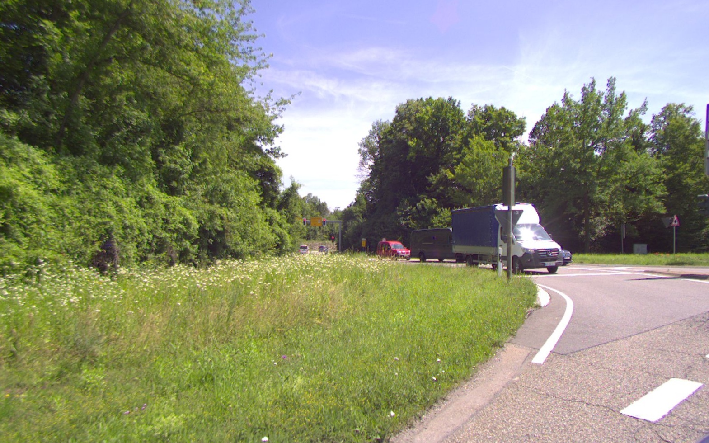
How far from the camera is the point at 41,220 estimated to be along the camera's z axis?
873 centimetres

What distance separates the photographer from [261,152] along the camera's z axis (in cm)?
2502

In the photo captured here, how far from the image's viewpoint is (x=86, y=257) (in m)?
9.64

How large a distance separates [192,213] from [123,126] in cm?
351

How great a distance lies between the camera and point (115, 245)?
10457 millimetres

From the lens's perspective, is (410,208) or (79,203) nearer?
(79,203)

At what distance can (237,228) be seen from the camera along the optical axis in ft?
58.6

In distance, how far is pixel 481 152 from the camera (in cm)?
4941

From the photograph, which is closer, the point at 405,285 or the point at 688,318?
the point at 688,318

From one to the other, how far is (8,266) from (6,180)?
2.49 metres

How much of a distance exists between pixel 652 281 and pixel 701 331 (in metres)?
8.60

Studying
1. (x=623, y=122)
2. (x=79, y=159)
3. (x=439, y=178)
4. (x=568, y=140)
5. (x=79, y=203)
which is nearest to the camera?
(x=79, y=203)

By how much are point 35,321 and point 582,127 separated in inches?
1806

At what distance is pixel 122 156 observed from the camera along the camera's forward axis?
1233cm

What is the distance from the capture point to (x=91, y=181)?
11.1m

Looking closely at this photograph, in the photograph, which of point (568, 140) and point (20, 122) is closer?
point (20, 122)

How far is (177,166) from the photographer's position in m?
14.9

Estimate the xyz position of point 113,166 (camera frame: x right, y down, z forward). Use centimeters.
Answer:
(-660, -144, 1202)

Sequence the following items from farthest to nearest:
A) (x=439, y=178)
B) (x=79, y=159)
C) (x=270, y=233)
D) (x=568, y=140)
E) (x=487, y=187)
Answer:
(x=439, y=178) → (x=487, y=187) → (x=568, y=140) → (x=270, y=233) → (x=79, y=159)

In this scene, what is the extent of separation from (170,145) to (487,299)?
11728mm

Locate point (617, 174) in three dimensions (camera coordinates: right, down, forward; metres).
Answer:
(27.09, -4.60, 47.83)

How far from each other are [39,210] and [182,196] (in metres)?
6.12

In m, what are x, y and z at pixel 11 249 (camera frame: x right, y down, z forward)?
(-6.49, 0.51, 8.18)
